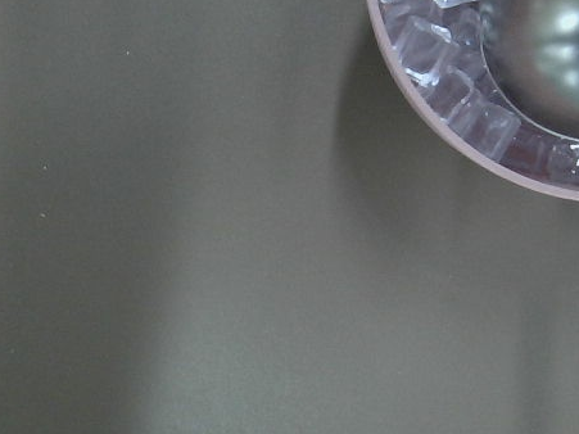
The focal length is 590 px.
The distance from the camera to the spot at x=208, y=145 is 32 cm.
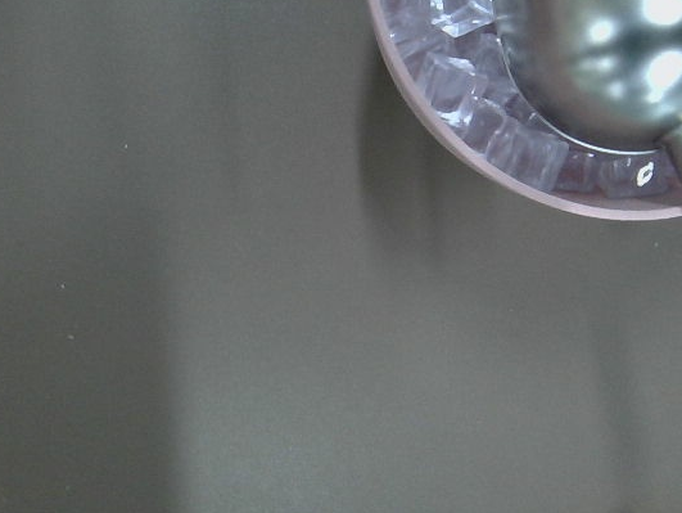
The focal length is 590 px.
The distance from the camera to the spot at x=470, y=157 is 22 cm.
